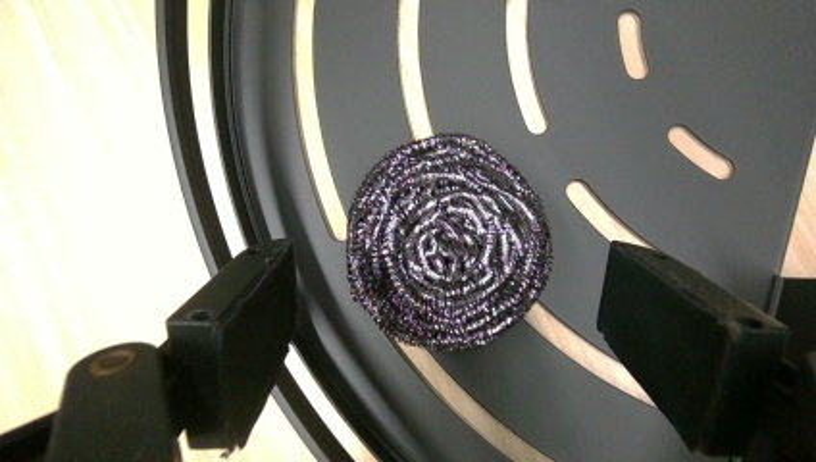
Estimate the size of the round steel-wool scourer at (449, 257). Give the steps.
True size ≈ 6.1 cm
Edge pixels: (449, 135), (449, 349)
Apparent size = 349 - 135 = 214 px
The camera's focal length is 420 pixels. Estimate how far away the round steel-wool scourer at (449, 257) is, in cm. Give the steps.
Distance from the camera = focal length · true size / apparent size = 420 · 6.1 / 214 = 12.0 cm
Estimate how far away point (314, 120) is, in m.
0.16
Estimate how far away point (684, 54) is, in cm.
15.1
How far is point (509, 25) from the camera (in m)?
0.16
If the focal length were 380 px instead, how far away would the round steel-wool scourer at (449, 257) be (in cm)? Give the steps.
Distance from the camera = focal length · true size / apparent size = 380 · 6.1 / 214 = 10.8 cm
